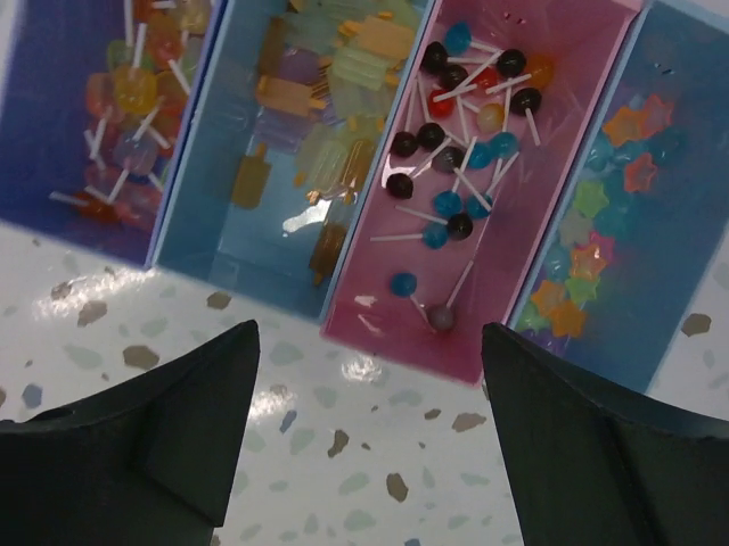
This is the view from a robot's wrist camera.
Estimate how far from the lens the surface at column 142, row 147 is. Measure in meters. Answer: 0.225 m
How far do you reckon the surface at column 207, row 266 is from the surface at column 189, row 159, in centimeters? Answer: 5.1 cm
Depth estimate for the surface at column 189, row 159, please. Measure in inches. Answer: 7.0 in
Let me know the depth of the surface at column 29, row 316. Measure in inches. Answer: 10.2 in
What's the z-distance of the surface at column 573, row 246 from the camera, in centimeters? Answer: 24.8 cm
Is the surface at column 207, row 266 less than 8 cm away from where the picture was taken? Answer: no
